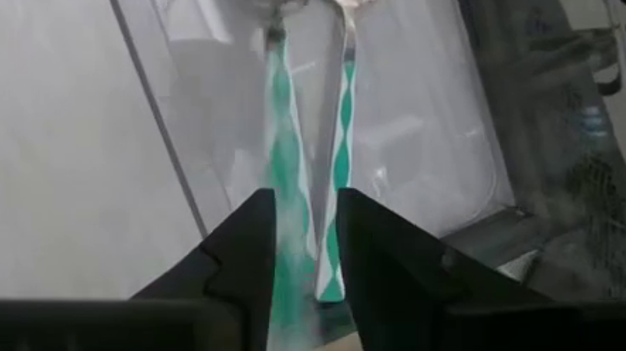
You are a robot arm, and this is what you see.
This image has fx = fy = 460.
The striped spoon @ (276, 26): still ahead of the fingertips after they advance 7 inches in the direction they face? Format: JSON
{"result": false}
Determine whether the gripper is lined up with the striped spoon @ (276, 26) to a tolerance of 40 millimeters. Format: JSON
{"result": true}
